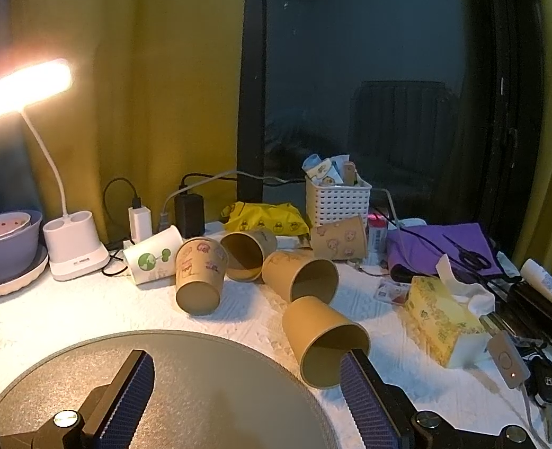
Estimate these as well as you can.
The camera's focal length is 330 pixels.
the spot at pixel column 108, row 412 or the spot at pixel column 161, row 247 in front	The spot at pixel column 108, row 412.
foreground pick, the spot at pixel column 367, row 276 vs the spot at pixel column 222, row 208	The spot at pixel column 367, row 276.
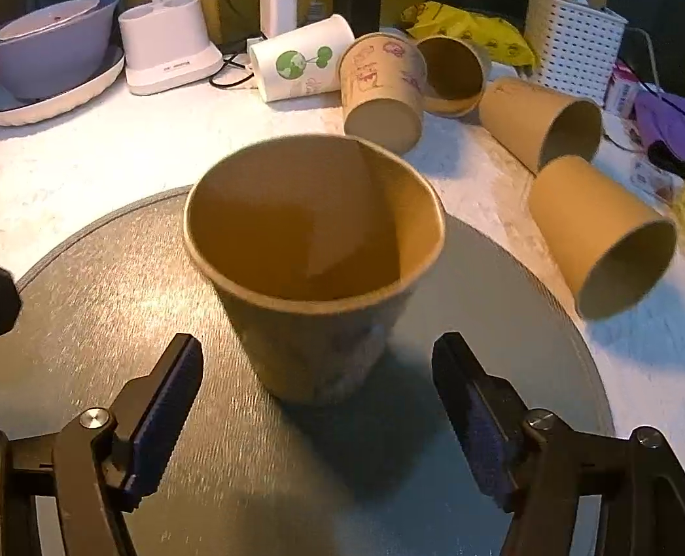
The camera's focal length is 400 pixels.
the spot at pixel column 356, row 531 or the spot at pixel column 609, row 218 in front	The spot at pixel column 356, row 531.
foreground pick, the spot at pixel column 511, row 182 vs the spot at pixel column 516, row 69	The spot at pixel column 511, row 182.
